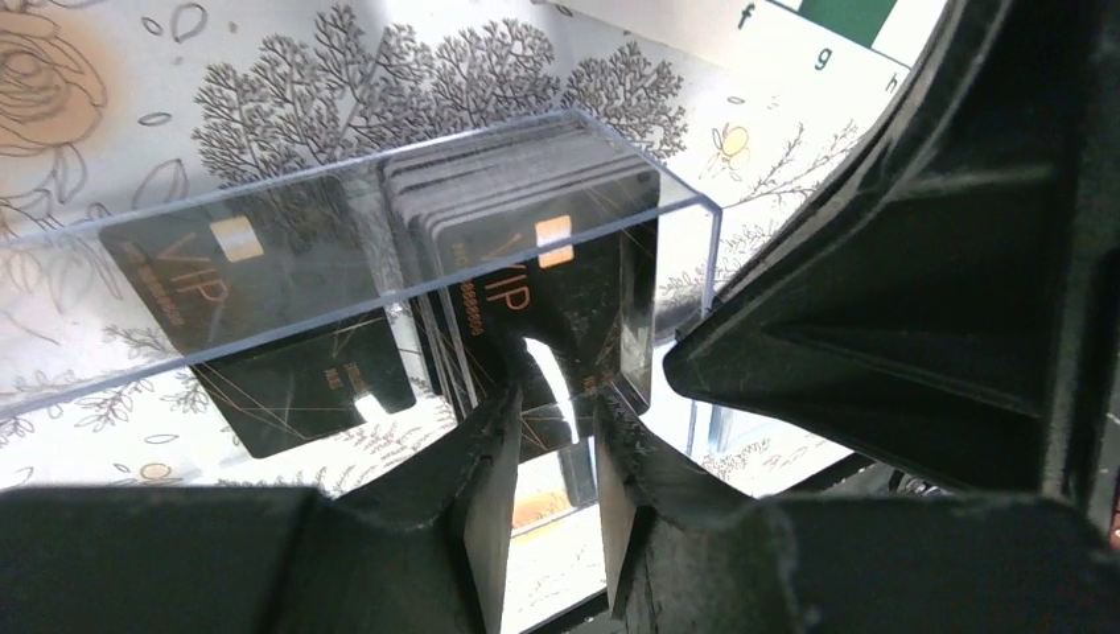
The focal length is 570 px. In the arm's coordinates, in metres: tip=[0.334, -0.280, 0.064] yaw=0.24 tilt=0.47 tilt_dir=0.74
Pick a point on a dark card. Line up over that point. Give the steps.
Dark card: at (297, 390)
Spot straight below the gripper: (542, 375)
Offset right in the image ≈ -0.064 m
Offset up in the image ≈ -0.014 m
Image right, in the arm's axes = (cos(yaw), sin(yaw)) = (cos(0.24), sin(0.24)) = (0.971, 0.238)
Image up, in the arm's axes = (-sin(yaw), cos(yaw)) = (-0.238, 0.971)
Move = offset right × image right + offset up × image up = -0.064 × (0.971, 0.238) + (-0.014) × (-0.238, 0.971) = (-0.059, -0.029) m
Goal = tip + move = (0.334, -0.280) + (-0.059, -0.029) = (0.275, -0.309) m
Length of the move = √((-0.059)² + (-0.029)²) = 0.066 m
Lined up before the move (within 0.02 m)? 0.066 ≥ 0.02, so no
